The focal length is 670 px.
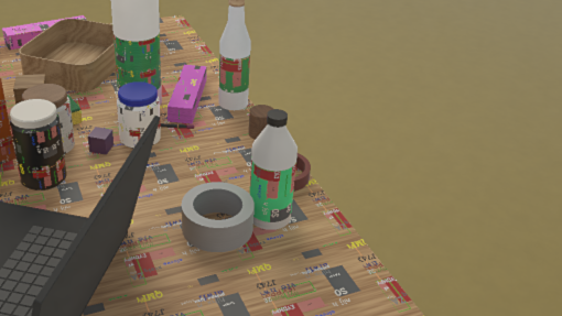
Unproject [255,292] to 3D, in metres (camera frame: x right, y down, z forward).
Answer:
(-0.037, 0.187, 0.933)

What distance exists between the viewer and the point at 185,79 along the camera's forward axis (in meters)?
1.356

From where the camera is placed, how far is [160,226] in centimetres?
103.1

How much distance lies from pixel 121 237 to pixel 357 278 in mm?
349

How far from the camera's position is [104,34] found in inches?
59.54

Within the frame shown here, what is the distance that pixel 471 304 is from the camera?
2226 mm

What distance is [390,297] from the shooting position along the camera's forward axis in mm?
947

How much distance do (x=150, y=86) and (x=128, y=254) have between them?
34.4cm

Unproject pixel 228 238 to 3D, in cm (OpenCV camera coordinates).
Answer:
(-7.8, 11.9, 98.2)

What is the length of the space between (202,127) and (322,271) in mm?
429

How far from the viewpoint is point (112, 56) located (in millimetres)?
1420

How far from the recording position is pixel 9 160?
1.140 m

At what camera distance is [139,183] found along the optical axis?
0.934 metres

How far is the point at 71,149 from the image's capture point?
3.844ft

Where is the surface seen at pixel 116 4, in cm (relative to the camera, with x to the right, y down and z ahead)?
(-30.0, -27.9, 118.7)
